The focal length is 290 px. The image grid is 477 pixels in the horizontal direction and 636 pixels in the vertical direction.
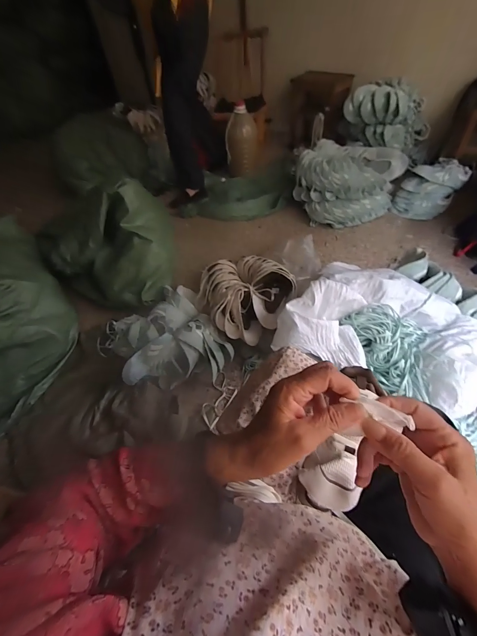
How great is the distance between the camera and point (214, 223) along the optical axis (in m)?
1.660

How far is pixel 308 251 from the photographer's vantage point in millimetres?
1173

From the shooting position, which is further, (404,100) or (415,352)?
(404,100)

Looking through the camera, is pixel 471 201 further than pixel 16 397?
Yes

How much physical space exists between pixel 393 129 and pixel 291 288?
4.114ft

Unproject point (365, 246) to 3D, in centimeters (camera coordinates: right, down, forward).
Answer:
(62.5, -35.2, 140.7)

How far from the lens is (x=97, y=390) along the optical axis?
1.085 m

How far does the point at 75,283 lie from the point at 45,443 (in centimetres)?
63.4

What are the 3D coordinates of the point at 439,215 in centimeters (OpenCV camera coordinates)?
(102.0, -51.8, 144.8)

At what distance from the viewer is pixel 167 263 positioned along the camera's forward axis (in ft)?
3.956

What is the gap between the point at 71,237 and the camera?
1.164 metres

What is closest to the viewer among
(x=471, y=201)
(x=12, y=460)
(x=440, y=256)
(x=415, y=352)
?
(x=415, y=352)

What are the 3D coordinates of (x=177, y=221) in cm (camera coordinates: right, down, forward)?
(-36.4, -57.5, 169.5)

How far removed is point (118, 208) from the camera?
43.68 inches

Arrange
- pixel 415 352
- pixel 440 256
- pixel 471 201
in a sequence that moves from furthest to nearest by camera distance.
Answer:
pixel 471 201 → pixel 440 256 → pixel 415 352

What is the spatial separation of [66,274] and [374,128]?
1.781 m

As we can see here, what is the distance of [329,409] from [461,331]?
832 millimetres

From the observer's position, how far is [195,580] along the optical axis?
0.804ft

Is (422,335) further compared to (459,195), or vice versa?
(459,195)

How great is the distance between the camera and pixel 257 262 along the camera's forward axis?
3.792 ft

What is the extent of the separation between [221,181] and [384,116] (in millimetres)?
969

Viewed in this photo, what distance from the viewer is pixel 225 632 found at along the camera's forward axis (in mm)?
210

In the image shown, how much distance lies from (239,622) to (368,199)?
161.0 cm
